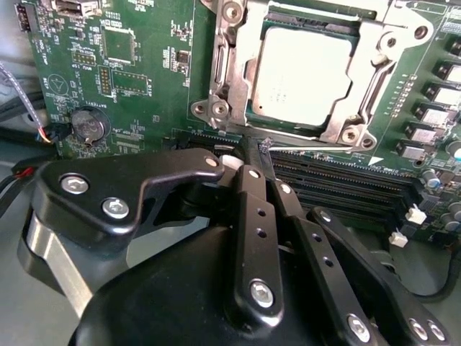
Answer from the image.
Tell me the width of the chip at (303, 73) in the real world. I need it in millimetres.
43 millimetres
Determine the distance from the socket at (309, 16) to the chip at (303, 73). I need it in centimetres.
2.4 centimetres
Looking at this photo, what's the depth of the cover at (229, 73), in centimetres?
14.0 centimetres
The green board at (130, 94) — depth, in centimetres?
16.1 centimetres
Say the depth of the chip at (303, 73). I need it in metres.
0.133 metres
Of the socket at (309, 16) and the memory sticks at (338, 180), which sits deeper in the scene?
the memory sticks
